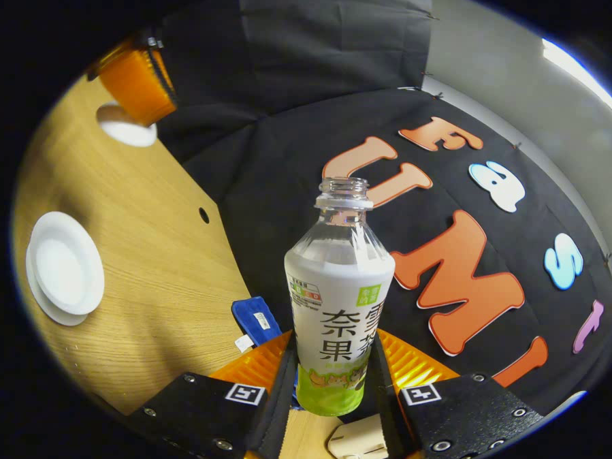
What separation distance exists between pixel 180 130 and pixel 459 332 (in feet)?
3.99

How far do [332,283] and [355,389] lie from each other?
0.10 metres

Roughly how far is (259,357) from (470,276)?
53.4 centimetres

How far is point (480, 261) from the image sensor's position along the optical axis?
42.6cm

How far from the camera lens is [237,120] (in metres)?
0.73

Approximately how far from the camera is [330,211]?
0.10 metres

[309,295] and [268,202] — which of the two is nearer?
[309,295]

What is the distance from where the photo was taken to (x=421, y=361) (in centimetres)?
8.2

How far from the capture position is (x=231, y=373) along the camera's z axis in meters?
0.08

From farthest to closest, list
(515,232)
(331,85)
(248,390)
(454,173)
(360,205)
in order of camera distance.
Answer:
(331,85) > (454,173) > (515,232) > (360,205) > (248,390)

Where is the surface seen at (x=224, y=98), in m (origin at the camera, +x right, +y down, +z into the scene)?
(-0.353, -0.610, 0.705)

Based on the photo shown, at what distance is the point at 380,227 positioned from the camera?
1.778 ft

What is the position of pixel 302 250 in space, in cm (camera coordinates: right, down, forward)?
(-0.2, 1.1, 9.8)

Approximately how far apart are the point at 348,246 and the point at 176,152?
94.9 centimetres

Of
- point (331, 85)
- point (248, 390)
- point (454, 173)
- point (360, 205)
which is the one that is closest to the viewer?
point (248, 390)

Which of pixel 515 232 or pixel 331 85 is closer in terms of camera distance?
pixel 515 232

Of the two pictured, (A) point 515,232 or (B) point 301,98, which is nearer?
(A) point 515,232

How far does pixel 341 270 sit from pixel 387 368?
0.06 metres

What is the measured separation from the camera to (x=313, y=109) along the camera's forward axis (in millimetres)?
756

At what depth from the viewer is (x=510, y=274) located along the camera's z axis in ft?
1.25

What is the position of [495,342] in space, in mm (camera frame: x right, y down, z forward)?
(458, 316, 312)

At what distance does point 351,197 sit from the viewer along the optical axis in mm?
97

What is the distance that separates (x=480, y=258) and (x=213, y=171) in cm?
91.2
